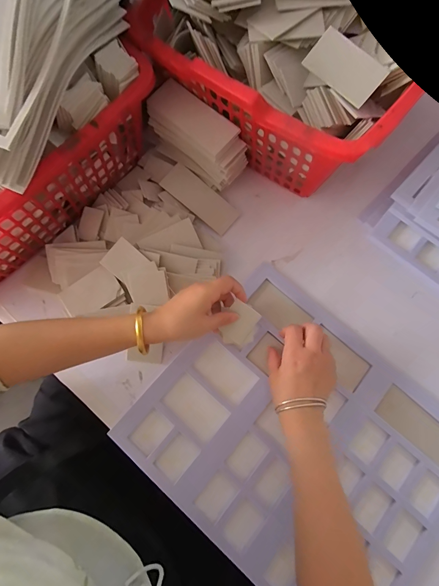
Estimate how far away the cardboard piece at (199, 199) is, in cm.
50.6
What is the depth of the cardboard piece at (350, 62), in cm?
38.0
